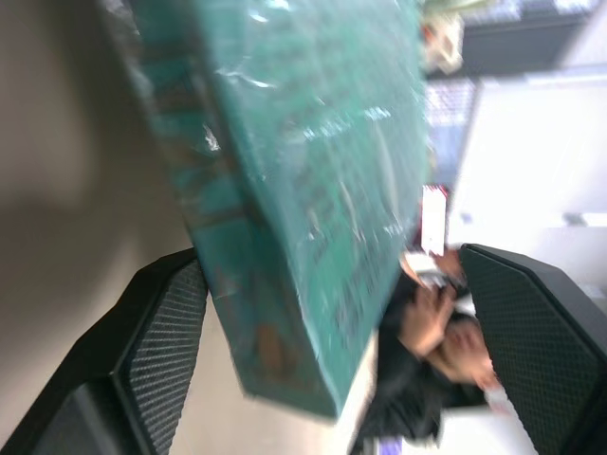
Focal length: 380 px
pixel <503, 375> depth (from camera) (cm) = 8.4
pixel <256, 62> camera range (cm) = 7.2
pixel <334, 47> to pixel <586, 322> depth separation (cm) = 4.5
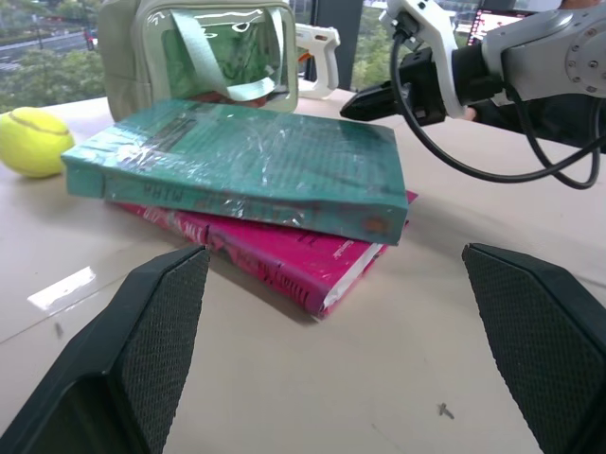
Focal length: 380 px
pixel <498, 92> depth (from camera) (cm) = 28.3
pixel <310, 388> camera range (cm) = 18.0
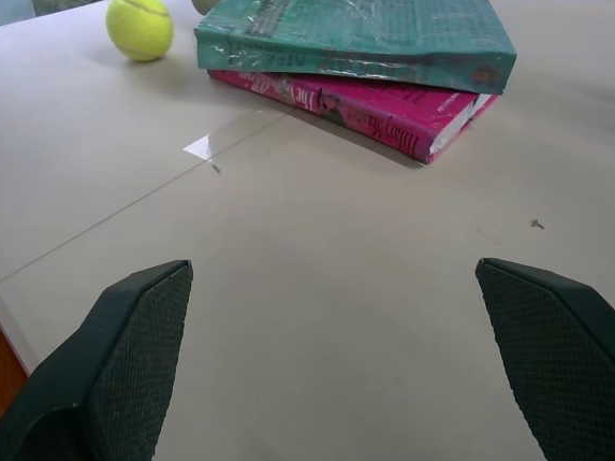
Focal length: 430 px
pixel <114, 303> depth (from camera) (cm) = 7.1
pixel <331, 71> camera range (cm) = 32.8
